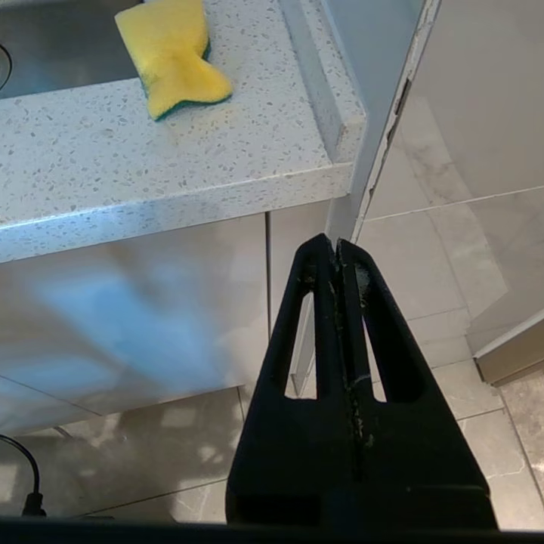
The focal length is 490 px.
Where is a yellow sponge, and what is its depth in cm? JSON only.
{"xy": [171, 53], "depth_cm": 31.2}
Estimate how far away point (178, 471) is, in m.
0.951
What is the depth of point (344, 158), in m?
0.299
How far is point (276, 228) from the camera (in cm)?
39.1
